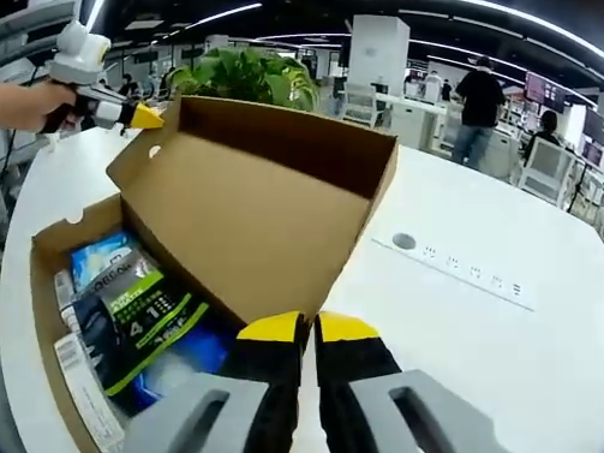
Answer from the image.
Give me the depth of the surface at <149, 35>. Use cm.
Estimated at 406.8 cm.

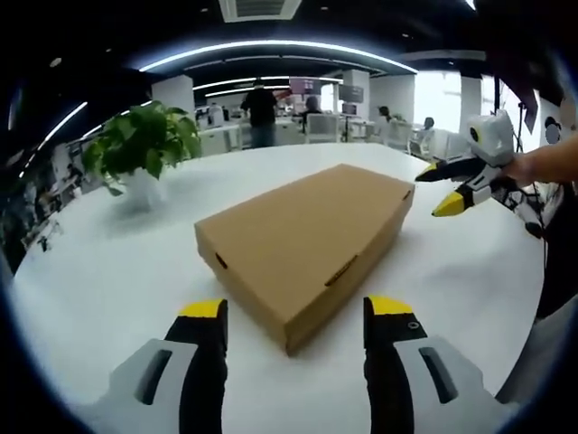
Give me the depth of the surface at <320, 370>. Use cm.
Estimated at 13.7 cm.

